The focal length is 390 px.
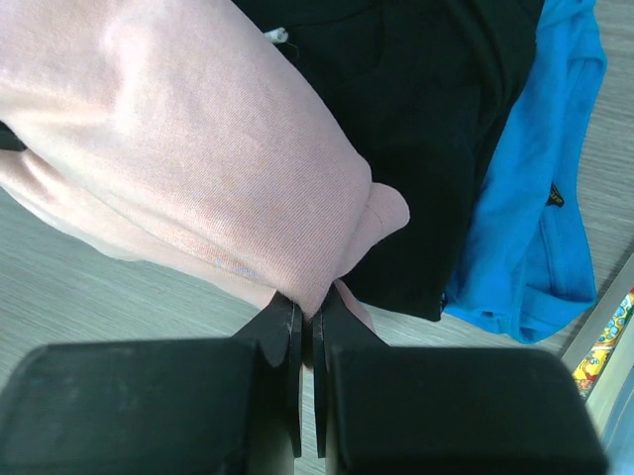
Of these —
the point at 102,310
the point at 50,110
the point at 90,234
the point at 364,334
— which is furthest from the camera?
the point at 102,310

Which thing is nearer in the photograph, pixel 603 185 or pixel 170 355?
pixel 170 355

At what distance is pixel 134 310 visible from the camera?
0.348m

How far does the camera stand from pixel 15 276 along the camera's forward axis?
1.262 feet

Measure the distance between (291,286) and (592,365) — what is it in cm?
22.0

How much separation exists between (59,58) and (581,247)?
0.294 m

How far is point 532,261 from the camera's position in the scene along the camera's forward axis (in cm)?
24.9

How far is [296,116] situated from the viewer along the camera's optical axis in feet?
0.454

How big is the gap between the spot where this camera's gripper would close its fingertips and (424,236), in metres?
0.081

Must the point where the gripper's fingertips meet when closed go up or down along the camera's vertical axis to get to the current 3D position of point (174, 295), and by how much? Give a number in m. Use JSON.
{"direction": "down", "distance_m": 0.032}

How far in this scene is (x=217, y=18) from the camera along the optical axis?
148 mm

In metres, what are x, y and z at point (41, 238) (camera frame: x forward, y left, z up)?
(0.370, 0.268, -0.002)

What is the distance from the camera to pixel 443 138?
0.660 feet

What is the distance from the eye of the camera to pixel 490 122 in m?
0.212

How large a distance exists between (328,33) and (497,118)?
0.113 meters

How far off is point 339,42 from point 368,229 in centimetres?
15.2

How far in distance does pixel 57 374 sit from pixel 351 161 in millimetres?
116

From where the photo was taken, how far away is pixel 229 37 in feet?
0.482

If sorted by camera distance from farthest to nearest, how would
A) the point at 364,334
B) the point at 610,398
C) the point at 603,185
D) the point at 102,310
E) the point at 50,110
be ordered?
the point at 102,310 → the point at 603,185 → the point at 610,398 → the point at 50,110 → the point at 364,334

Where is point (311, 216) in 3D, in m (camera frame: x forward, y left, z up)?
(0.123, 0.002, 0.007)

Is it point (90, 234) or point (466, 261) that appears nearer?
point (90, 234)

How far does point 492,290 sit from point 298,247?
5.74 inches

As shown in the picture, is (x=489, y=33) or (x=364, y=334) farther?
(x=489, y=33)

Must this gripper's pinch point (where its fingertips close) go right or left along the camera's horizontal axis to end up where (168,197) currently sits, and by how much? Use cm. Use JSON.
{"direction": "left", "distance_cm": 4.9}

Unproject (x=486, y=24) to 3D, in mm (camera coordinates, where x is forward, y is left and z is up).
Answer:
(198, -87, 110)

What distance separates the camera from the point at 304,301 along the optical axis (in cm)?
10.9

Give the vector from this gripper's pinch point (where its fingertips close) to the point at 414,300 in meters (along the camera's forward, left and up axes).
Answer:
(0.061, -0.055, -0.016)
